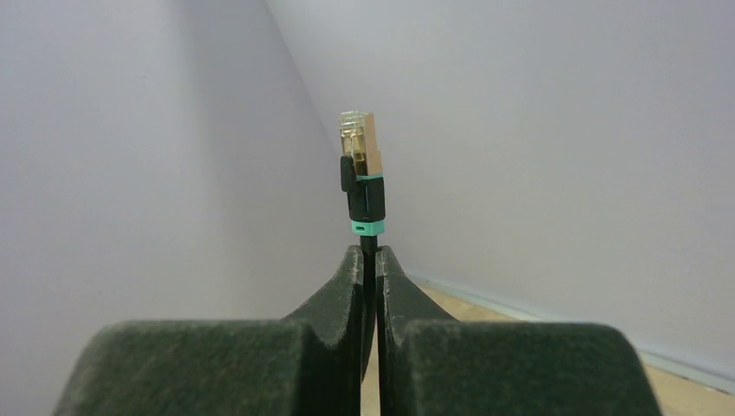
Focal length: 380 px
Q: I want the depth gap: how far behind the spot at (194,344) is the spot at (494,267)?
A: 76.1 cm
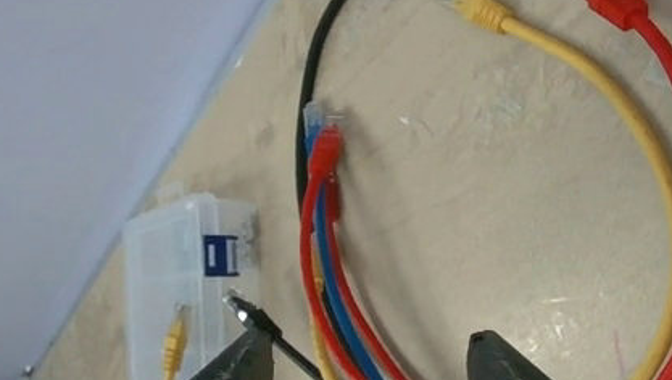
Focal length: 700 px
Q: I want the depth gap: how far behind the spot at (658,269) is the spot at (331,363)?
A: 10.9 cm
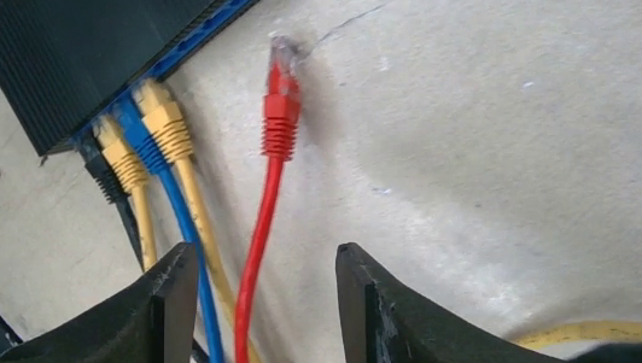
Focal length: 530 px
Q: I want the depth gap: how far behind the spot at (340,291) is the spot at (599,227)?
A: 3.2 cm
